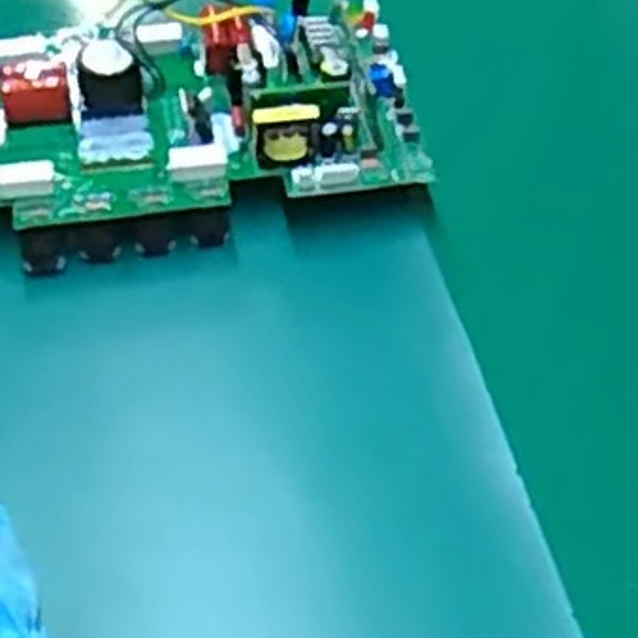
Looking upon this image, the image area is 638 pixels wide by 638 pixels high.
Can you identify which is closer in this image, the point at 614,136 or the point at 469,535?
the point at 469,535

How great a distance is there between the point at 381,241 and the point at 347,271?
2.0 centimetres

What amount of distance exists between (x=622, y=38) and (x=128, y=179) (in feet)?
1.102

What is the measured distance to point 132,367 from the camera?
451mm

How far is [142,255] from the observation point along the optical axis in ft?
1.541

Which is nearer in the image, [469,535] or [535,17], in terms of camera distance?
[469,535]

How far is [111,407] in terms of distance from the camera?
0.443m

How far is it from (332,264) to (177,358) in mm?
73

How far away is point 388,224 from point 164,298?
0.097m

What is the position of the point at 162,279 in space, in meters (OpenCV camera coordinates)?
(-0.063, -0.016, 0.468)

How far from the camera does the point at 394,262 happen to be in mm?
470

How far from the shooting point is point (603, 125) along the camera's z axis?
67.7cm

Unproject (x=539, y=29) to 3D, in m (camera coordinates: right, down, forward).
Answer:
(0.127, -0.167, 0.655)

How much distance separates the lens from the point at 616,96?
0.667m

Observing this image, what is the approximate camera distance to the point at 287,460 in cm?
43.3

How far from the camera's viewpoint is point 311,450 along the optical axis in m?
0.433

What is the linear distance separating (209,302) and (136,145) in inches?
2.74

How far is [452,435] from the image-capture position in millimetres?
428

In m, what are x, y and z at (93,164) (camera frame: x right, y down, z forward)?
(-0.091, -0.063, 0.463)

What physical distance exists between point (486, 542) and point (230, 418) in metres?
0.106

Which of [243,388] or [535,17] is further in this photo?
[535,17]
